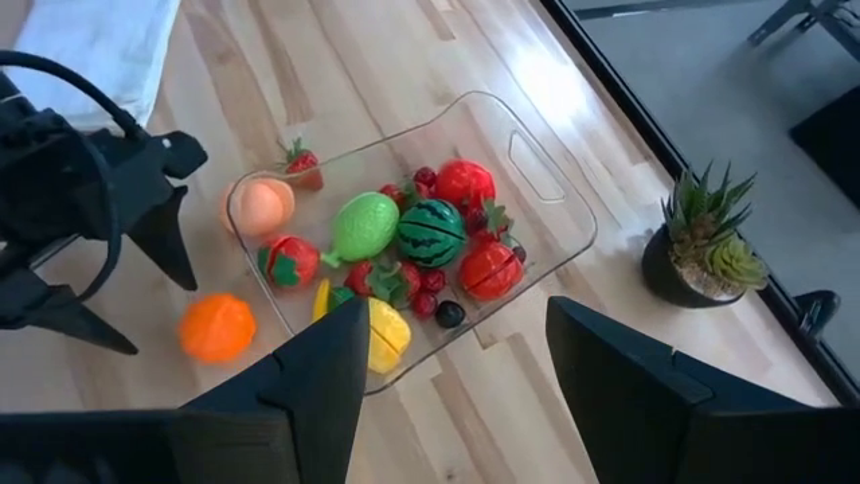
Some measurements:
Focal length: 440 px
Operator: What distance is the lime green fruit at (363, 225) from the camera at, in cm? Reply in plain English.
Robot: The camera sees the lime green fruit at (363, 225) at a depth of 36.9 cm.
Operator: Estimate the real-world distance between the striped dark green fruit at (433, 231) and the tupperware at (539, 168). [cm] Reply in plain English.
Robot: The segment joining the striped dark green fruit at (433, 231) and the tupperware at (539, 168) has a length of 20.5 cm.
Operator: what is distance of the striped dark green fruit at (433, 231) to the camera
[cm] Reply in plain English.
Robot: Measured from the camera, the striped dark green fruit at (433, 231) is 37.4 cm away.
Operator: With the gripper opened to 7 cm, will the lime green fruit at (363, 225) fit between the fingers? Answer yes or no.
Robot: yes
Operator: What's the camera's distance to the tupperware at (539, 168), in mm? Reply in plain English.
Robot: The range from the camera to the tupperware at (539, 168) is 515 mm.
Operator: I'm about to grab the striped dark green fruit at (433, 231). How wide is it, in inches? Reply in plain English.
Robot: In reality, the striped dark green fruit at (433, 231) is 2.3 in wide.
